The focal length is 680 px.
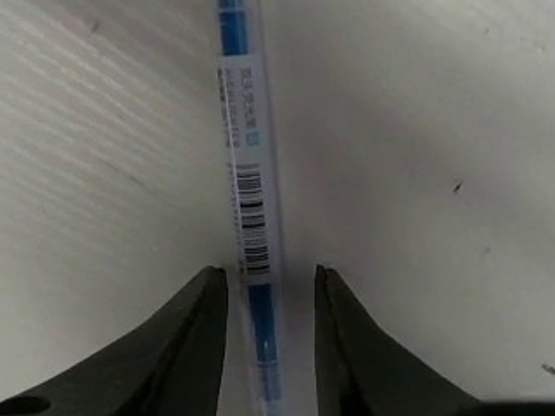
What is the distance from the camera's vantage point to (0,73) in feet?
0.46

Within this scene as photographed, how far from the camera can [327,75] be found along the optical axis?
13.8 cm

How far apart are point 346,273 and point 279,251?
1.6 cm

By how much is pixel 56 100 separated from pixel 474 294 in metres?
0.10

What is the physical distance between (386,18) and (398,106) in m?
0.02

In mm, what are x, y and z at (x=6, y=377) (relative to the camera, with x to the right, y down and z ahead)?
(-66, 41, 166)

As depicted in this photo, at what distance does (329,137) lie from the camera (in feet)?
0.47

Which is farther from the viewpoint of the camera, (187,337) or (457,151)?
(457,151)

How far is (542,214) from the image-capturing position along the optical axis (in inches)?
5.71

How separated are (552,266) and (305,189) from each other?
0.191ft

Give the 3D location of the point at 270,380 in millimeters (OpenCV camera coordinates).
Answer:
(-2, 41, 161)

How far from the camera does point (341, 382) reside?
8.9 centimetres

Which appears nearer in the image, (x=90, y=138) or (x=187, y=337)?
(x=187, y=337)

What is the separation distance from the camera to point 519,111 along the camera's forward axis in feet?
0.45

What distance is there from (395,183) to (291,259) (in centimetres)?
2.8

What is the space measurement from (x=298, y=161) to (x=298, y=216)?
0.041ft

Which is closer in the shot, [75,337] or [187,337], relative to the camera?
[187,337]

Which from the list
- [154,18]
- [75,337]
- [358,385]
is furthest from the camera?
[75,337]

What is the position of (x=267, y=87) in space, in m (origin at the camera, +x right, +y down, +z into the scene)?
(-0.002, -0.025, 0.139)

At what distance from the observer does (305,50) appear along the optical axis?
136mm

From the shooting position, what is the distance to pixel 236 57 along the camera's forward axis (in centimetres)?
13.7

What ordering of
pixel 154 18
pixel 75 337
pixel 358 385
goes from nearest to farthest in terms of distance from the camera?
pixel 358 385 → pixel 154 18 → pixel 75 337

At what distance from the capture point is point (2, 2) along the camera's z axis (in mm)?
136
